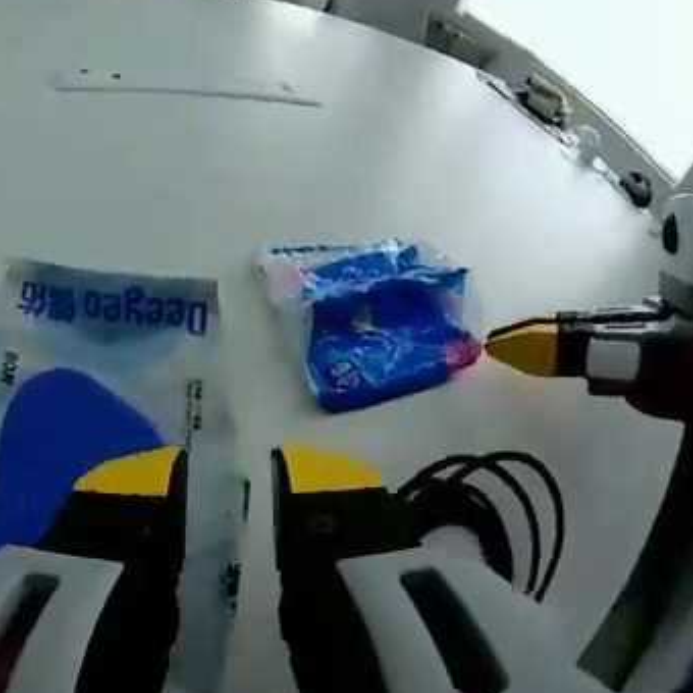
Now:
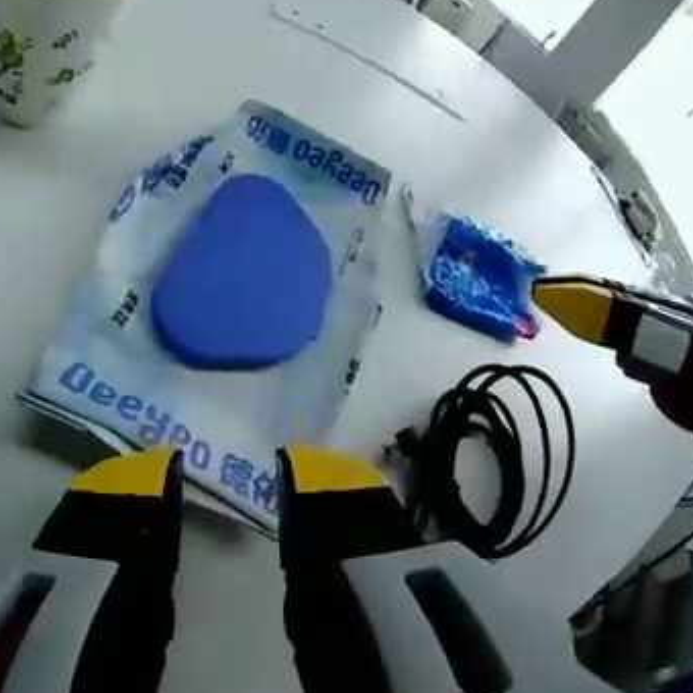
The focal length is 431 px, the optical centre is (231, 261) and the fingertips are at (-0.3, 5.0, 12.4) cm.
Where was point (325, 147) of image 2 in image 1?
[118, 289]
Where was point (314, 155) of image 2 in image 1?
[109, 306]
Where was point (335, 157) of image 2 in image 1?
[134, 297]
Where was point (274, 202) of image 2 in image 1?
[76, 399]
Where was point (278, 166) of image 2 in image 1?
[69, 340]
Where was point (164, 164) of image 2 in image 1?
out of view
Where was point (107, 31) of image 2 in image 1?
out of view
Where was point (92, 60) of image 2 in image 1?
out of view
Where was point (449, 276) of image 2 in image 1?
[342, 358]
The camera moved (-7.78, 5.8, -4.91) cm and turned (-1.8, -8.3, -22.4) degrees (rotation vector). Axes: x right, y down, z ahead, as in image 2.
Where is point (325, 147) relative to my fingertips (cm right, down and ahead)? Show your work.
In image 1: (118, 289)
Lens distortion: small
Without the rotation = (118, 289) rotated by (1.8, 8.3, 22.4) degrees = (182, 243)
Disparity in x = 182 - 325 = -143 px
Pixels from centre = 182 - 231 = -49 px
Depth = (focal length · move right - pixels from centre · move ahead) / disparity = (431 · (-7.78) - (-49) · (-4.91)) / (-143) = (-3353.18 - 240.59) / (-143) = -3593.77 / (-143) = 25.1 cm
Right of the camera ≈ 5.7 cm
Down from the camera ≈ -6.9 cm
From the fingertips = (right, down, depth) - fingertips = (5.7, -6.9, 25.1) - (-0.3, 5.0, 12.4) = (6.0, -11.9, 12.7) cm
Between the fingers? no
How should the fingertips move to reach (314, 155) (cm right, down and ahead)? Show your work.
In image 1: (109, 306)
Lens distortion: small
Without the rotation = (109, 306) rotated by (1.8, 8.3, 22.4) degrees = (168, 255)
Disparity in x = 168 - 314 = -146 px
Pixels from centre = 168 - 231 = -63 px
Depth = (focal length · move right - pixels from centre · move ahead) / disparity = (431 · (-7.78) - (-63) · (-4.91)) / (-146) = (-3353.18 - 309.33) / (-146) = -3662.51 / (-146) = 25.1 cm
Right of the camera ≈ 5.0 cm
Down from the camera ≈ -6.3 cm
From the fingertips = (right, down, depth) - fingertips = (5.0, -6.3, 25.1) - (-0.3, 5.0, 12.4) = (5.3, -11.3, 12.7) cm
Between the fingers? no
